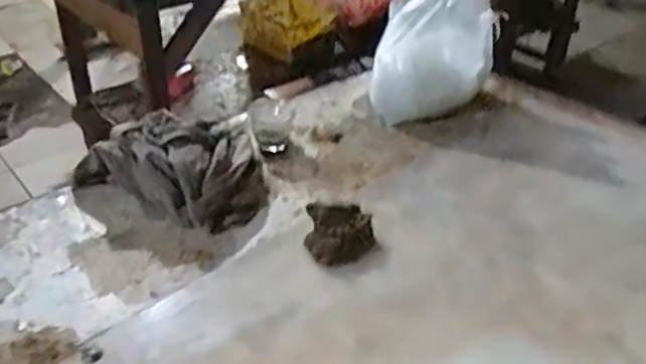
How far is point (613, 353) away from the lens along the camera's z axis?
0.740m

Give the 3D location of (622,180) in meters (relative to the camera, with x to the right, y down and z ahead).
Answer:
(0.479, -0.002, 1.043)

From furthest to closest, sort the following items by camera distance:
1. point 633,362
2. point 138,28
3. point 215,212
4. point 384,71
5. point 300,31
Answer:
point 300,31 > point 138,28 > point 384,71 > point 215,212 > point 633,362

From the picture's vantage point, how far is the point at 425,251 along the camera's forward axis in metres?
0.889

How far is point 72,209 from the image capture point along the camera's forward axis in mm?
930

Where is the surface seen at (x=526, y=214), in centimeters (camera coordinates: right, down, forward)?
(29.9, 4.8, 95.7)

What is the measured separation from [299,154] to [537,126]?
0.424m

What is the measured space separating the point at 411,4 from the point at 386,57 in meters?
0.101

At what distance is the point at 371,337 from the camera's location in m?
0.745

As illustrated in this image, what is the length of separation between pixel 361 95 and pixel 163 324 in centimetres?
65.5

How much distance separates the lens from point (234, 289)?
820mm

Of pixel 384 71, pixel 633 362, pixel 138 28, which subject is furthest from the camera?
pixel 138 28

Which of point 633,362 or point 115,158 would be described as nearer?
point 633,362

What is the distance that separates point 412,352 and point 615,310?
274 mm

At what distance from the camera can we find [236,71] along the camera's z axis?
281.3 centimetres

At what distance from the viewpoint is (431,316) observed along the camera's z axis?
77.3 cm

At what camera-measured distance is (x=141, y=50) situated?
2011 millimetres

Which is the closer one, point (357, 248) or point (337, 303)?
point (337, 303)

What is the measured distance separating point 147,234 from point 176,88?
170.7 centimetres

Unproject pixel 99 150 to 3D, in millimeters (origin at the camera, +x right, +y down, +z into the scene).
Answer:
(-326, -46, 950)

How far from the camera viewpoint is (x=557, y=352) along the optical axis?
0.737 meters

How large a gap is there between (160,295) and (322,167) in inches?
14.04
